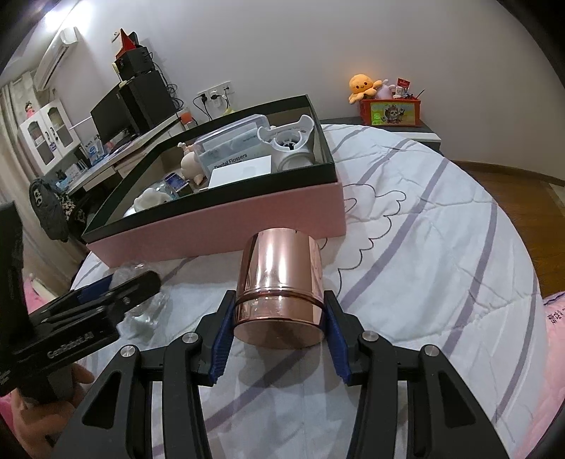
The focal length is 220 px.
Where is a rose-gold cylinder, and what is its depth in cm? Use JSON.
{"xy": [279, 302], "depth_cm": 8.8}
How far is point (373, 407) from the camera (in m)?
0.043
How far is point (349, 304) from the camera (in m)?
0.120
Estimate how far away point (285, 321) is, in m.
0.083
